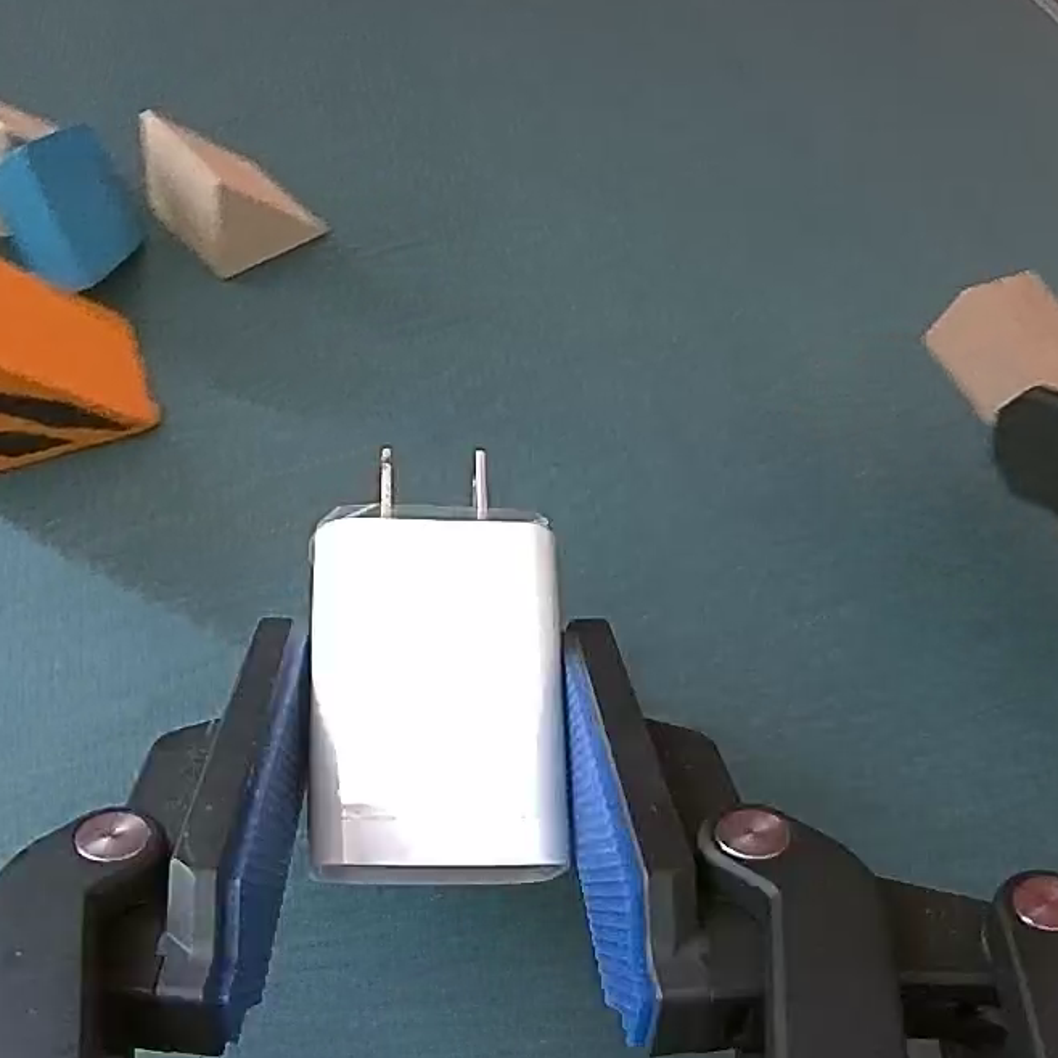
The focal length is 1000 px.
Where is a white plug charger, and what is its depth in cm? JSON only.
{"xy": [439, 706], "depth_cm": 10.7}
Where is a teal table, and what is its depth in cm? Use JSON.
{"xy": [600, 95], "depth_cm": 27.2}
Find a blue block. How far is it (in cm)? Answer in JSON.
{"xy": [61, 208], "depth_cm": 17.9}
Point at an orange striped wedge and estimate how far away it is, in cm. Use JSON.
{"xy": [5, 352], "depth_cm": 15.2}
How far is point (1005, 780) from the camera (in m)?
0.151
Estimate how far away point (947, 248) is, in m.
0.253
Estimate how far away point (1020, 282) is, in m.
0.159
